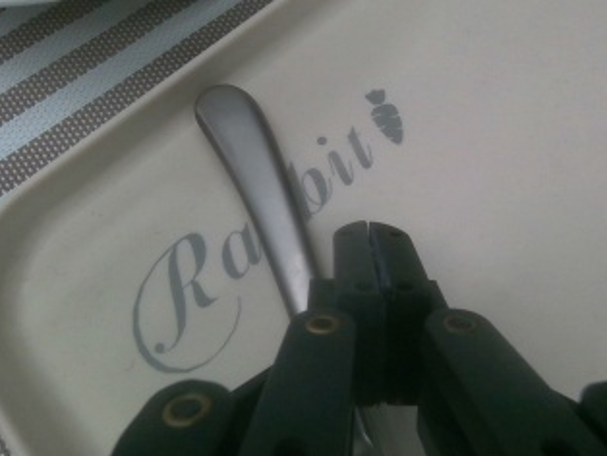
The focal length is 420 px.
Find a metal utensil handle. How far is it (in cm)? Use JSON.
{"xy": [256, 174], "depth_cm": 11.9}
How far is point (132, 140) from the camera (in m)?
0.124
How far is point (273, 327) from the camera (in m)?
0.111
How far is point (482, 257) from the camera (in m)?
0.116
